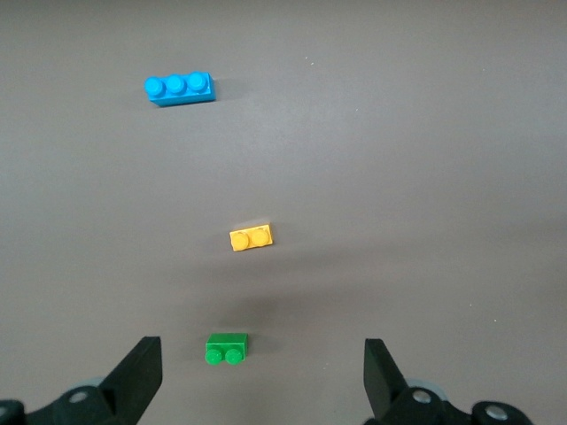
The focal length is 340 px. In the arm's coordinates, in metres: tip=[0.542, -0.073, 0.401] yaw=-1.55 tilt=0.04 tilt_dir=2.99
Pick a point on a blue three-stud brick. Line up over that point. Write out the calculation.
Blue three-stud brick: at (193, 88)
Where the gripper would land: (282, 221)
Offset right in the image ≈ -0.125 m
Offset up in the image ≈ 0.207 m
Image right, in the arm's axes = (cos(yaw), sin(yaw)) = (cos(-1.55), sin(-1.55)) = (0.021, -1.000)
Image up, in the arm's axes = (-sin(yaw), cos(yaw)) = (1.000, 0.021)
Move = offset right · image right + offset up · image up = -0.125 · (0.021, -1.000) + 0.207 · (1.000, 0.021) = (0.204, 0.129) m
New position = tip + move = (0.542, -0.073) + (0.204, 0.129) = (0.746, 0.056) m
Length of the move = √(0.204² + 0.129²) = 0.241 m
Already lined up (within 0.02 m)? 0.241 ≥ 0.02, so no
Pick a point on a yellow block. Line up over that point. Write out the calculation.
Yellow block: at (257, 236)
Where the gripper would land: (282, 221)
Offset right in the image ≈ -0.037 m
Offset up in the image ≈ -0.018 m
Image right, in the arm's axes = (cos(yaw), sin(yaw)) = (cos(-1.55), sin(-1.55)) = (0.021, -1.000)
Image up, in the arm's axes = (-sin(yaw), cos(yaw)) = (1.000, 0.021)
Move = offset right · image right + offset up · image up = -0.037 · (0.021, -1.000) + (-0.018) · (1.000, 0.021) = (-0.019, 0.037) m
New position = tip + move = (0.542, -0.073) + (-0.019, 0.037) = (0.523, -0.036) m
Length of the move = √((-0.019)² + 0.037²) = 0.042 m
Already lined up (within 0.02 m)? 0.042 ≥ 0.02, so no
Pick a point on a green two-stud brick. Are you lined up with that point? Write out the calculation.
Green two-stud brick: at (229, 347)
Where the gripper would land: (282, 221)
Offset right in the image ≈ -0.090 m
Offset up in the image ≈ -0.202 m
Image right, in the arm's axes = (cos(yaw), sin(yaw)) = (cos(-1.55), sin(-1.55)) = (0.021, -1.000)
Image up, in the arm's axes = (-sin(yaw), cos(yaw)) = (1.000, 0.021)
Move = offset right · image right + offset up · image up = -0.090 · (0.021, -1.000) + (-0.202) · (1.000, 0.021) = (-0.204, 0.086) m
New position = tip + move = (0.542, -0.073) + (-0.204, 0.086) = (0.338, 0.013) m
Length of the move = √((-0.204)² + 0.086²) = 0.221 m
Lined up (within 0.02 m)? 0.221 ≥ 0.02, so no
